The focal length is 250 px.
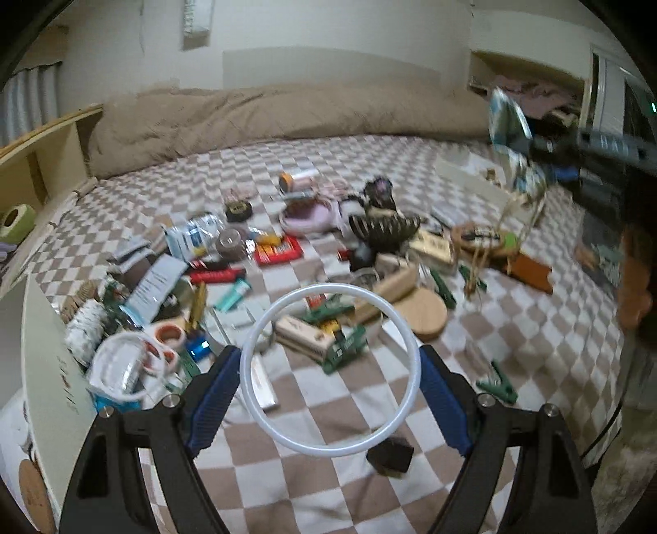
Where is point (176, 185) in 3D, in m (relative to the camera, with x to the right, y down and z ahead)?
(-0.376, -0.245, 0.525)

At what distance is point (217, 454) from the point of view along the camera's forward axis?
6.31 inches

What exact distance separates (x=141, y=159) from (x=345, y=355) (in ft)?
2.90

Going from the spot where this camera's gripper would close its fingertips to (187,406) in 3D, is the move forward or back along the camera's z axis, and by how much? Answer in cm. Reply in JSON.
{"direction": "back", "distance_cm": 6.5}

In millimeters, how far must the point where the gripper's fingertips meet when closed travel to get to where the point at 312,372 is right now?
105

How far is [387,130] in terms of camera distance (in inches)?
33.36

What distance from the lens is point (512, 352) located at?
228mm

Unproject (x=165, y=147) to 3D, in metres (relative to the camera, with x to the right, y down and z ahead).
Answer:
(-0.538, -0.453, 0.631)

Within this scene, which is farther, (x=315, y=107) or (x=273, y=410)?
(x=315, y=107)

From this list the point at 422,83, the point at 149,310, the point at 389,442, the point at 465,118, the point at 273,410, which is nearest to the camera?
the point at 389,442

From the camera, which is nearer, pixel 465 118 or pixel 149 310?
pixel 149 310

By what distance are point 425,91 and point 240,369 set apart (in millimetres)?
1349

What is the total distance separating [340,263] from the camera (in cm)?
33.4

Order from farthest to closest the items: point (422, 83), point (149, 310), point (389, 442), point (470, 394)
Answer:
point (422, 83)
point (149, 310)
point (389, 442)
point (470, 394)

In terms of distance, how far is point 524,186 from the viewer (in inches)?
5.12

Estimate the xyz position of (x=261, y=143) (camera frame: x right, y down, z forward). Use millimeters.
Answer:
(-221, -478, 757)

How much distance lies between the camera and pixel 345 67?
87.6 centimetres

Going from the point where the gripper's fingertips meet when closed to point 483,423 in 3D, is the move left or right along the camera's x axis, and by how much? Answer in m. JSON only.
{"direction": "right", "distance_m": 0.047}

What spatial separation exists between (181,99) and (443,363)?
3.411 ft

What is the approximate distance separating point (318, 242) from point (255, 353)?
197 mm

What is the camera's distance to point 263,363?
22.7cm

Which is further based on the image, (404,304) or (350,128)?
(350,128)

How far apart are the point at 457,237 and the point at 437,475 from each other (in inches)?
13.18

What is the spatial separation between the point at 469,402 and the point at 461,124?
122.5 centimetres

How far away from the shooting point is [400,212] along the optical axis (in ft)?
1.29

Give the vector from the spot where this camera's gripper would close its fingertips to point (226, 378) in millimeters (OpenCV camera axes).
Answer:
(-39, 3, -42)

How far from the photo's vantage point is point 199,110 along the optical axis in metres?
0.66
